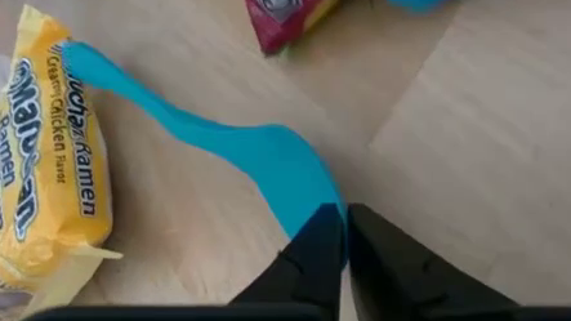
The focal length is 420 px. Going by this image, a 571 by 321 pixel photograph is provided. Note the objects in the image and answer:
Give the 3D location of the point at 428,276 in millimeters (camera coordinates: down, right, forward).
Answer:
(18, 23, 66)

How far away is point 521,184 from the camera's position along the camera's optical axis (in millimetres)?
95

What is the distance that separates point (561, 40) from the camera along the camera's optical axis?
92 millimetres

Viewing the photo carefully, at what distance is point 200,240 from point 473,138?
0.11 meters

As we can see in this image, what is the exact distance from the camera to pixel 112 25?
0.745 ft

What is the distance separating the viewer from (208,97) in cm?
17.0

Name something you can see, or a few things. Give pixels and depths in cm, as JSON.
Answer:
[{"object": "turquoise spoon", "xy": [209, 134], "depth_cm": 14.6}]

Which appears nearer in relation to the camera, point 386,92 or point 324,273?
point 324,273

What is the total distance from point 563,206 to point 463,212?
22 millimetres

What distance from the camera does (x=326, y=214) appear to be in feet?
0.32

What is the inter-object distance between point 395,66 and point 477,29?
2.4 centimetres

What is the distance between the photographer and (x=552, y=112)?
0.09 meters

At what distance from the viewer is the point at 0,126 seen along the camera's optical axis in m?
0.20

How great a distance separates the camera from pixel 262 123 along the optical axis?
149 millimetres

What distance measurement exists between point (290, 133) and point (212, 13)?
8.0cm

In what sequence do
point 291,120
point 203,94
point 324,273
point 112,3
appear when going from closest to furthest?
point 324,273, point 291,120, point 203,94, point 112,3

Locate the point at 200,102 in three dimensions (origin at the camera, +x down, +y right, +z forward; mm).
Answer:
(-24, -35, 172)

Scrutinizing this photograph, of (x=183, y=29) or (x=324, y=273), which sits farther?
(x=183, y=29)
